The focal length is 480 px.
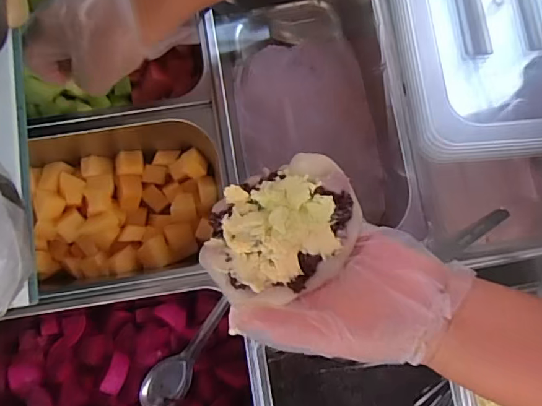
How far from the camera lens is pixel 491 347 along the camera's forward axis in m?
0.289

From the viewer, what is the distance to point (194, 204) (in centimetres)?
51.2

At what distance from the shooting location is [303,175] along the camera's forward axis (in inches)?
13.44

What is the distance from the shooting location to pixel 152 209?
531 mm

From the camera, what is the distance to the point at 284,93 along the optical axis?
0.527 meters

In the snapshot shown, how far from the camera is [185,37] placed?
15.10 inches

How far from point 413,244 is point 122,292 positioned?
0.261 m

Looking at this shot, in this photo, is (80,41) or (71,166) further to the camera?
(71,166)

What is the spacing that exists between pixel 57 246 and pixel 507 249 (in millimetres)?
453

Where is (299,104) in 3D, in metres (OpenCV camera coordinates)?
(0.031, -0.107, 0.524)

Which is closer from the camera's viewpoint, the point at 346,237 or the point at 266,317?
the point at 266,317

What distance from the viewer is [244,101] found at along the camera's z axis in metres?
0.528

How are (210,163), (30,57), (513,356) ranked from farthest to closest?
(210,163) > (30,57) > (513,356)

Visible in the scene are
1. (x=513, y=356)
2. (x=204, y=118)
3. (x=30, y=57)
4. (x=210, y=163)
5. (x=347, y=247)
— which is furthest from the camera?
(x=210, y=163)

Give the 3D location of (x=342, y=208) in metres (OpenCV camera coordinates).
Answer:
(0.050, 0.004, 0.341)

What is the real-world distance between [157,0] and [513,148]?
305 millimetres

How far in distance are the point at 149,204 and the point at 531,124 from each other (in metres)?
0.372

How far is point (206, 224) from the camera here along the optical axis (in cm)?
50.6

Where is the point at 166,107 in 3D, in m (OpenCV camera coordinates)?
(-0.100, -0.091, 0.460)

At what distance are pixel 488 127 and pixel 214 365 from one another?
0.341 metres

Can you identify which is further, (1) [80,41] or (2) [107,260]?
(2) [107,260]

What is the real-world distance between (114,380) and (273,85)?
34.5cm

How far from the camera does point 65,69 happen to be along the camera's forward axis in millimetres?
423
